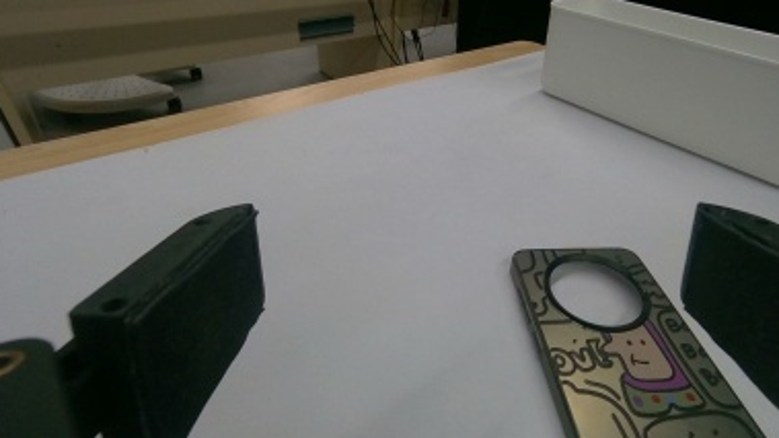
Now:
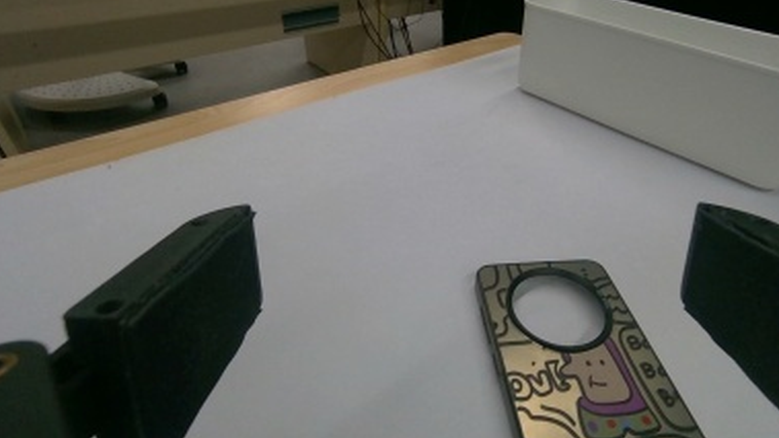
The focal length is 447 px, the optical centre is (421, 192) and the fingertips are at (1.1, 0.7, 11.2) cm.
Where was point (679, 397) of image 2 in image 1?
[721, 377]
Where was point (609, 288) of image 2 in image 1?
[644, 275]
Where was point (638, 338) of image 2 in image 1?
[676, 321]
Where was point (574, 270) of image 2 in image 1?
[609, 256]
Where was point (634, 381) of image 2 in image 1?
[675, 360]
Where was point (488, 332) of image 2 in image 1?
[527, 311]
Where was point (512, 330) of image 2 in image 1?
[552, 309]
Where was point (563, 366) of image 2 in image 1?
[604, 345]
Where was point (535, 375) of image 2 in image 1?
[577, 352]
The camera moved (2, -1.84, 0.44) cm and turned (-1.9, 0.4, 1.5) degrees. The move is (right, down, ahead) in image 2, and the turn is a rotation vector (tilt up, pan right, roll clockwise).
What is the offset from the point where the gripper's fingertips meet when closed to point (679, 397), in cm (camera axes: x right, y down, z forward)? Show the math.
In image 1: (721, 377)
Lens distortion: small
With the camera's turn undone = (721, 377) rotated by (1.9, -0.4, -1.5) degrees = (717, 351)
Shift in y = 351 - 397 = -46 px
Pixels from centre = 351 - 192 = 159 px
Depth = (focal length * move down - pixels from centre * move ahead) / shift = (447 * (-1.84) - 159 * 0.44) / (-46) = (-822.48 - 69.96) / (-46) = -892.44 / (-46) = 19.4 cm
Right of the camera = (x - centre x) * depth / focal length = (679 - 421) * 19.4 / 447 = 11.2 cm
Down from the camera = (y - centre y) * depth / focal length = (397 - 192) * 19.4 / 447 = 8.9 cm
Offset = (right, down, depth) - fingertips = (11.2, 8.9, 19.4) - (1.1, 0.7, 11.2) = (10.1, 8.2, 8.2) cm
Would closing now pinch that exact spot? no
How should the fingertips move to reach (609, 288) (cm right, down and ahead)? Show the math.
In image 1: (644, 275)
Lens distortion: small
With the camera's turn undone = (644, 275) rotated by (1.9, -0.4, -1.5) degrees = (641, 254)
Shift in y = 254 - 288 = -34 px
Pixels from centre = 254 - 192 = 62 px
Depth = (focal length * move down - pixels from centre * move ahead) / shift = (447 * (-1.84) - 62 * 0.44) / (-34) = (-822.48 - 27.28) / (-34) = -849.76 / (-34) = 25.0 cm
Right of the camera = (x - centre x) * depth / focal length = (609 - 421) * 25.0 / 447 = 10.5 cm
Down from the camera = (y - centre y) * depth / focal length = (288 - 192) * 25.0 / 447 = 5.4 cm
Offset = (right, down, depth) - fingertips = (10.5, 5.4, 25.0) - (1.1, 0.7, 11.2) = (9.4, 4.7, 13.8) cm
Would closing now pinch that exact spot? no
